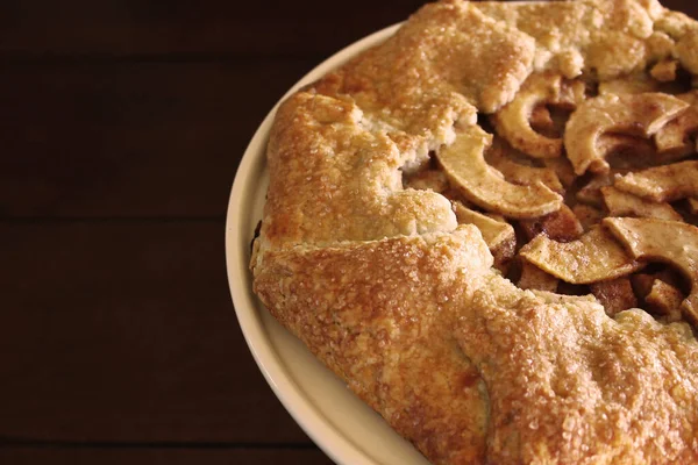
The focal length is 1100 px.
Depth estimate for point (x=488, y=286), please. -> I'd say 47.2 centimetres.
What's the camera depth reading for the baked apple slice at (x=491, y=179)? -> Roughly 51.0 centimetres from the viewpoint.
Camera distance of point (x=318, y=206)? -> The camera is 49.7 centimetres from point (x=318, y=206).
How far away from the viewer does point (x=346, y=284) sit? -> It's 46.9 centimetres away.
